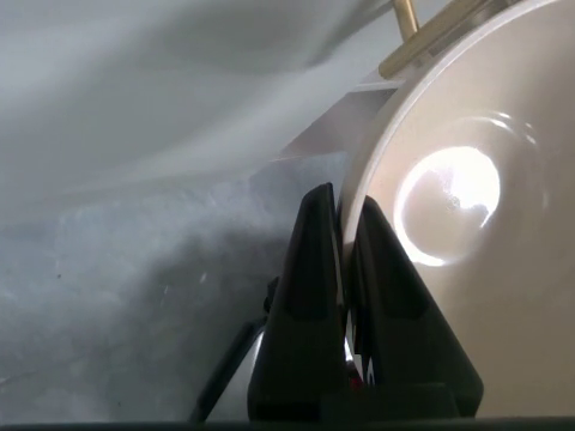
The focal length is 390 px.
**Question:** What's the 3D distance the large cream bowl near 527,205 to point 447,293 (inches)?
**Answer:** They're about 2.1 inches apart.

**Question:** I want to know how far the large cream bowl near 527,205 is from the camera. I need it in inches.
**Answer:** Around 6.5 inches.

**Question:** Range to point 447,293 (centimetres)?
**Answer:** The camera is 16.7 centimetres from point 447,293.

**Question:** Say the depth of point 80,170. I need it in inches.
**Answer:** I'd say 12.6 inches.

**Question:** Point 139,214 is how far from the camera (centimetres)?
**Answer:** Looks like 68.7 centimetres.

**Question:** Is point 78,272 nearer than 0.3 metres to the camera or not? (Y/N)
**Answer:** N

